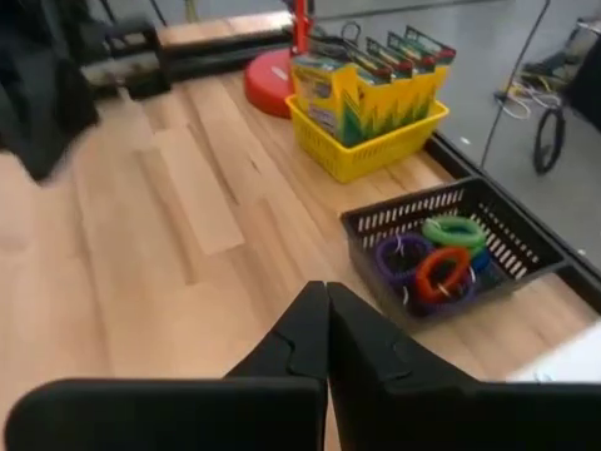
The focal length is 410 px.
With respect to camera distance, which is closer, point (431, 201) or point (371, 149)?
point (431, 201)

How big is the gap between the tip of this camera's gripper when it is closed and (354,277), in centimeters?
26.4

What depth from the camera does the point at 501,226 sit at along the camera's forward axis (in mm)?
376

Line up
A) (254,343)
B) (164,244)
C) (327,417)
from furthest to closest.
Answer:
(164,244)
(254,343)
(327,417)

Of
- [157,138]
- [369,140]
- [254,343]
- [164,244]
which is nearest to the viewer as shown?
[254,343]

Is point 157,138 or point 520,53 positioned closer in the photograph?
point 157,138

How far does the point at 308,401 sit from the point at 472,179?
390 millimetres

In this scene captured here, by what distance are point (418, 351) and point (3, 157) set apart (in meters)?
0.525

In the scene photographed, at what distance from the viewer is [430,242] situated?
1.171 feet

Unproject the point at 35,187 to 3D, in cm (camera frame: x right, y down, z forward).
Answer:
(-27.6, -4.0, 41.5)

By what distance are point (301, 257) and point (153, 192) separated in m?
0.174

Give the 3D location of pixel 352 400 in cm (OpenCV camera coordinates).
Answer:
(1.0, 3.2, 7.5)

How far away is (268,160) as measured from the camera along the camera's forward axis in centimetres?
47.0

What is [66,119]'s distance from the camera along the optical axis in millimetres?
259

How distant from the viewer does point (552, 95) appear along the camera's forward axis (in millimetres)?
2300

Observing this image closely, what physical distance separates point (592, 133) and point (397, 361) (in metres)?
2.546

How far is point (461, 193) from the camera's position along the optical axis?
0.390 meters

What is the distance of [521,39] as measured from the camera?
2.821 meters

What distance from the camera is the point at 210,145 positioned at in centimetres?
48.2

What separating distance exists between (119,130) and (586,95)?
7.945 feet

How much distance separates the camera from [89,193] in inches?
16.35

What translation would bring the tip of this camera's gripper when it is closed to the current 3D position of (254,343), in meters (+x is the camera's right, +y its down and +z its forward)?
(-0.044, 0.074, 0.209)

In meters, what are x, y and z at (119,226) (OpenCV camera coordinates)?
(-0.175, 0.001, 0.389)

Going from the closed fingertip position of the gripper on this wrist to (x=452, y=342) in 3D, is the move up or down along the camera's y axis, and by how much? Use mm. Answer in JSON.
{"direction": "down", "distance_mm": 76}

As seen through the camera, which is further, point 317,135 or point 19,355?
point 317,135

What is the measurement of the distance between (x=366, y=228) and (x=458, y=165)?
0.171m

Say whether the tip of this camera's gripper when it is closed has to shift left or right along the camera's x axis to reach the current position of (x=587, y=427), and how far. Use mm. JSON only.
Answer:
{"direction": "right", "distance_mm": 16}
